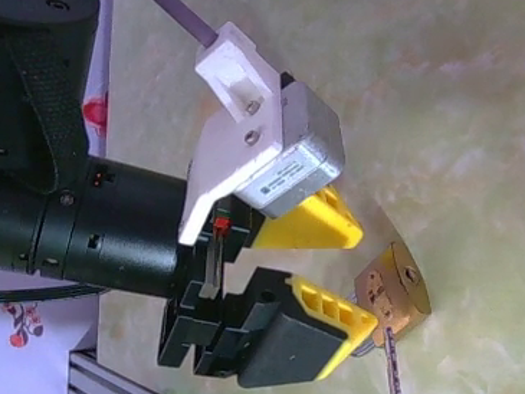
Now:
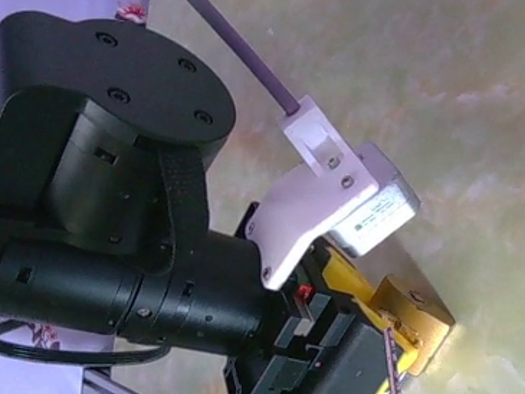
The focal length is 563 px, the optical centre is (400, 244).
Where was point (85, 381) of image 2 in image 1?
[72, 365]
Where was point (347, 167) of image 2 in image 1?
moved
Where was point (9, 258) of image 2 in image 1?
moved
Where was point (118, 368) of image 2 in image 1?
[104, 352]
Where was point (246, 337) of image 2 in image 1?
moved
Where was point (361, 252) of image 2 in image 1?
moved
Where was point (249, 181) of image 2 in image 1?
hidden
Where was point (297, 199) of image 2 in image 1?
moved
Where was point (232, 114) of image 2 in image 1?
moved
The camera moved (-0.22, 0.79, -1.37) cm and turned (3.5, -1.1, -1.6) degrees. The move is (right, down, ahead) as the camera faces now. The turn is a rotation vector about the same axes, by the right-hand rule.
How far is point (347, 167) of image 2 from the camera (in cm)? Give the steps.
In image 1: it moved, so can't triangulate
Depth ≈ 23.8 cm
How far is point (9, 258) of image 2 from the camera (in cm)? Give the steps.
In image 1: it moved, so can't triangulate
Depth ≈ 19.0 cm
